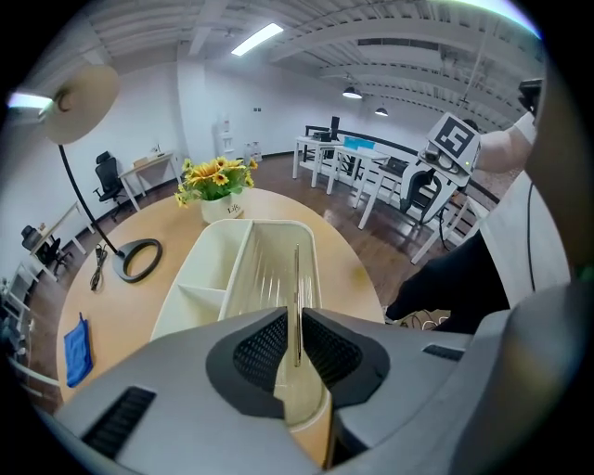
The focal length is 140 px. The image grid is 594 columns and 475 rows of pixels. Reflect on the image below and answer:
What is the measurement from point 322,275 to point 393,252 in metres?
1.421

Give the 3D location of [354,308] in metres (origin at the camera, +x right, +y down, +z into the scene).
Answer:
(0.113, 0.146, 0.246)

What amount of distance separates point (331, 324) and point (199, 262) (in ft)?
0.604

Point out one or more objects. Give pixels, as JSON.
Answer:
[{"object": "box", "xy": [232, 269]}, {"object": "thin cream panel", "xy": [297, 279]}]

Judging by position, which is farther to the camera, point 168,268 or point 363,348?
point 168,268

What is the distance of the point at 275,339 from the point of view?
0.264ft

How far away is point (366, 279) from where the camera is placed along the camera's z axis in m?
0.302

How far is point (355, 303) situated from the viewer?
0.254m

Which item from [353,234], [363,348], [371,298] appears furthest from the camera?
[353,234]

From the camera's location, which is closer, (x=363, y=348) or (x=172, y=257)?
(x=363, y=348)

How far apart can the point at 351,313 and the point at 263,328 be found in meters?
0.229

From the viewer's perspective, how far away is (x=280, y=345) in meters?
0.085

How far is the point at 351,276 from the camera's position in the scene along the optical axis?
31.0 centimetres

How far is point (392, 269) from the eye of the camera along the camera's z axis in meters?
1.176

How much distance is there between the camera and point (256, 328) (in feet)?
0.223

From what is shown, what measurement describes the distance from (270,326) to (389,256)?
156.3 cm

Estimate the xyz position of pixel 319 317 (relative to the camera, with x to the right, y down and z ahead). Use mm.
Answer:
(15, 55, 85)

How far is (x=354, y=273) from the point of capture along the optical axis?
317 mm
